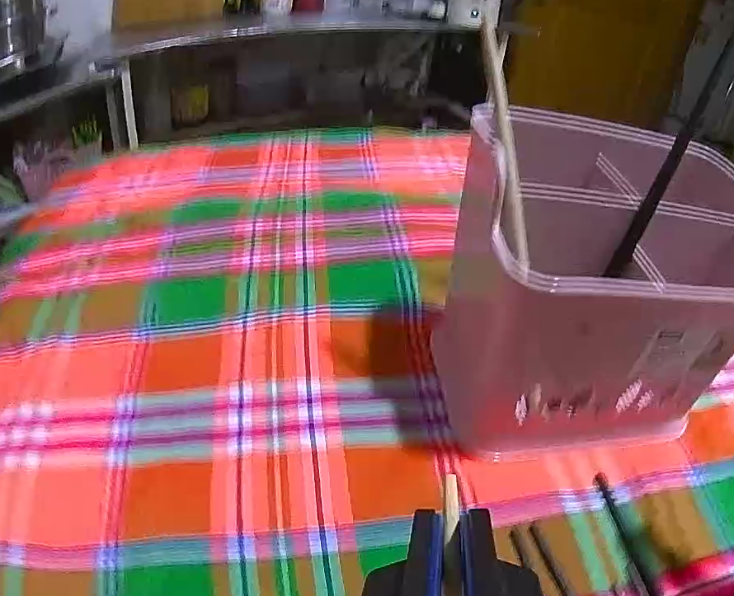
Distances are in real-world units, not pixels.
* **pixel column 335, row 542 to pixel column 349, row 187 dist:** 30 cm
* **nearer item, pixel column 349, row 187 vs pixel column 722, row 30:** pixel column 349, row 187
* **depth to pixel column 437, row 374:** 28 cm
